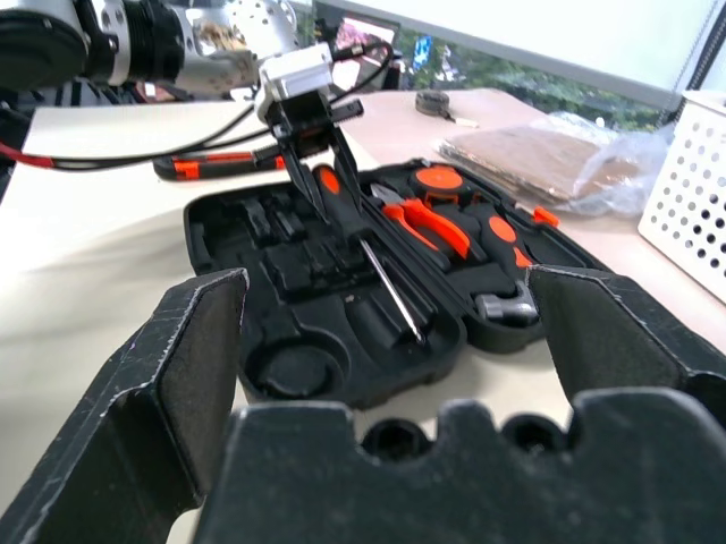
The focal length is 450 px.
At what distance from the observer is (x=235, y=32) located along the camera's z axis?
1.141 feet

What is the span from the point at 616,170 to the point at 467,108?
0.338m

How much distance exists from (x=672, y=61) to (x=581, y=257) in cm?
56.1

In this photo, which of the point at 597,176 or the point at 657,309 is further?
the point at 597,176

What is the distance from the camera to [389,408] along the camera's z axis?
0.258 metres

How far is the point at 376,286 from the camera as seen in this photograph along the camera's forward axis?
32.0cm

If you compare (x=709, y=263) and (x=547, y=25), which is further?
(x=547, y=25)

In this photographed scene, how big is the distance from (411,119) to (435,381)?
51.5cm

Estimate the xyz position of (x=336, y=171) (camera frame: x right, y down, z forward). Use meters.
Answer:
(-0.019, -0.078, 0.367)

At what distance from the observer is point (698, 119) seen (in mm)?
366

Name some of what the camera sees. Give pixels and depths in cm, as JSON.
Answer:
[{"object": "steel shaft", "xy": [391, 289], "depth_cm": 30.7}, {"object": "orange-and-black utility knife", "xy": [214, 166], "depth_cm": 47.6}]

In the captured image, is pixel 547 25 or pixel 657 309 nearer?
pixel 657 309

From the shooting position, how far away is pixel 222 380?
0.079 meters

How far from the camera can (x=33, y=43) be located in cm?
25.7

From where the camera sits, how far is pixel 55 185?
44.0 centimetres

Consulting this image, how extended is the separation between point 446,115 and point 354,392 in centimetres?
57.3

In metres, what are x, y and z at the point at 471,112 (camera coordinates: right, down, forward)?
(0.184, -0.254, 0.734)

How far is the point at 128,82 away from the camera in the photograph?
32.8 centimetres
